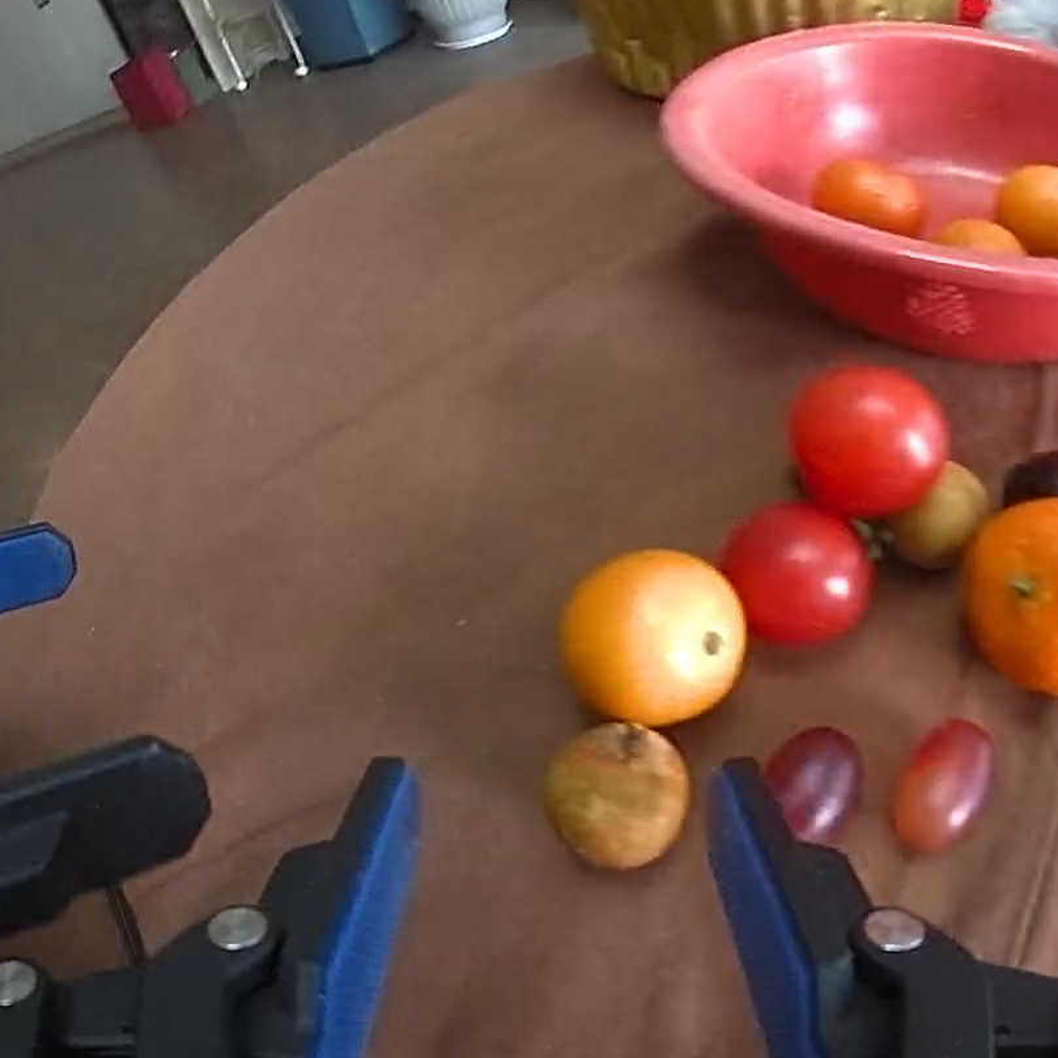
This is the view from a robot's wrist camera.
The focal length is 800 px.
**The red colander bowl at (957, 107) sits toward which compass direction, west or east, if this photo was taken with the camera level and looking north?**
east

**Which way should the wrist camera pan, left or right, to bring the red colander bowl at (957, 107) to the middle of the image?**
right

